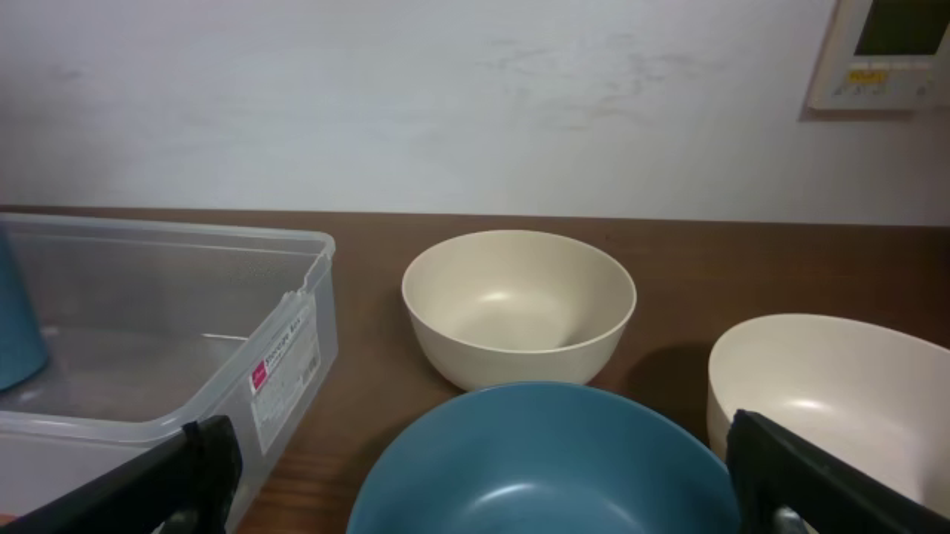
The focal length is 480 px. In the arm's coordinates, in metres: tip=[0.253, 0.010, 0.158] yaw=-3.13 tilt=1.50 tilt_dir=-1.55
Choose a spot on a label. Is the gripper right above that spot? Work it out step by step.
Label: at (285, 371)
Where the gripper would land: below the picture
Error right in the picture ≈ -0.111 m
Error up in the picture ≈ 0.151 m
Picture right, in the arm's axes = (cos(yaw), sin(yaw)) = (cos(-3.13), sin(-3.13)) = (-1.000, -0.012)
Picture up, in the arm's axes = (-sin(yaw), cos(yaw)) = (0.012, -1.000)
Move = error right × picture right + error up × picture up = -0.111 × (-1.000, -0.012) + 0.151 × (0.012, -1.000) = (0.113, -0.150) m
Goal = tip + move = (0.253, 0.010) + (0.113, -0.150) = (0.366, -0.140) m
Length of the move = √(0.113² + (-0.150)²) = 0.188 m
Lined up (within 0.02 m)? 0.188 ≥ 0.02, so no
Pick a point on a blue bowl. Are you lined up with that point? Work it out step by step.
Blue bowl: at (539, 457)
Where the gripper would land: below the picture
Error right in the picture ≈ 0.036 m
Error up in the picture ≈ 0.115 m
Picture right, in the arm's axes = (cos(yaw), sin(yaw)) = (cos(-3.13), sin(-3.13)) = (-1.000, -0.012)
Picture up, in the arm's axes = (-sin(yaw), cos(yaw)) = (0.012, -1.000)
Move = error right × picture right + error up × picture up = 0.036 × (-1.000, -0.012) + 0.115 × (0.012, -1.000) = (-0.035, -0.115) m
Goal = tip + move = (0.253, 0.010) + (-0.035, -0.115) = (0.218, -0.105) m
Length of the move = √((-0.035)² + (-0.115)²) = 0.120 m
Lined up (within 0.02 m)? 0.120 ≥ 0.02, so no
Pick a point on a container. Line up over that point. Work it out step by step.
Container: at (183, 309)
Where the gripper would land: below the picture
Error right in the picture ≈ -0.237 m
Error up in the picture ≈ 0.255 m
Picture right, in the arm's axes = (cos(yaw), sin(yaw)) = (cos(-3.13), sin(-3.13)) = (-1.000, -0.012)
Picture up, in the arm's axes = (-sin(yaw), cos(yaw)) = (0.012, -1.000)
Move = error right × picture right + error up × picture up = -0.237 × (-1.000, -0.012) + 0.255 × (0.012, -1.000) = (0.240, -0.252) m
Goal = tip + move = (0.253, 0.010) + (0.240, -0.252) = (0.493, -0.242) m
Length of the move = √(0.240² + (-0.252)²) = 0.348 m
Already lined up (within 0.02 m)? 0.348 ≥ 0.02, so no
